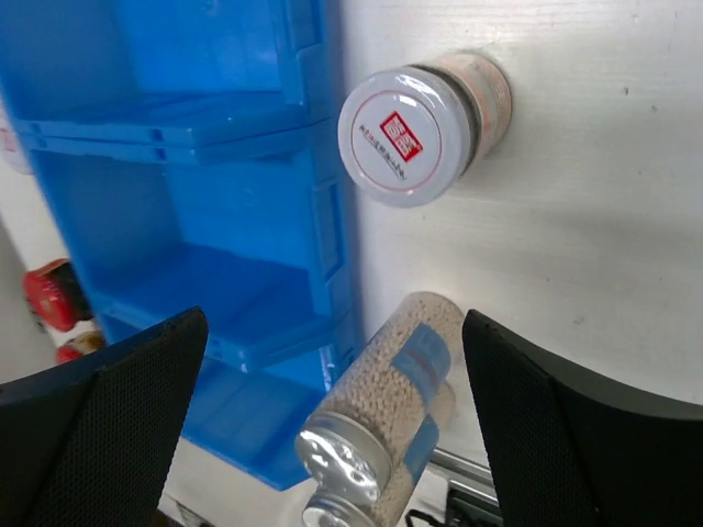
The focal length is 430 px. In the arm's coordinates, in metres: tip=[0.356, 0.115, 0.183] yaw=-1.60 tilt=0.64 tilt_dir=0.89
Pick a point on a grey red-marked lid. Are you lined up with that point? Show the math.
Grey red-marked lid: pixel (406, 147)
Spot straight below the gripper: (477, 183)
Error right in the image ≈ -0.009 m
Error up in the image ≈ 0.041 m
Image right, in the arm's axes = (cos(yaw), sin(yaw)) = (cos(-1.60), sin(-1.60)) = (-0.029, -1.000)
Image up, in the arm's axes = (-sin(yaw), cos(yaw)) = (1.000, -0.029)
Move = error right × image right + error up × image up = -0.009 × (-0.029, -1.000) + 0.041 × (1.000, -0.029) = (0.041, 0.008) m
New position = tip + move = (0.356, 0.115) + (0.041, 0.008) = (0.397, 0.123) m
Distance to move = √(0.041² + 0.008²) = 0.042 m
Lined up (within 0.02 m)? 0.042 ≥ 0.02, so no
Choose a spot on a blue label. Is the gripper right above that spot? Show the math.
Blue label: pixel (423, 359)
Spot straight below the gripper: (477, 183)
Error right in the image ≈ -0.001 m
Error up in the image ≈ -0.102 m
Image right, in the arm's axes = (cos(yaw), sin(yaw)) = (cos(-1.60), sin(-1.60)) = (-0.029, -1.000)
Image up, in the arm's axes = (-sin(yaw), cos(yaw)) = (1.000, -0.029)
Move = error right × image right + error up × image up = -0.001 × (-0.029, -1.000) + (-0.102) × (1.000, -0.029) = (-0.102, 0.004) m
New position = tip + move = (0.356, 0.115) + (-0.102, 0.004) = (0.254, 0.119) m
Distance to move = √((-0.102)² + 0.004²) = 0.102 m
Lined up (within 0.02 m)? 0.102 ≥ 0.02, so no
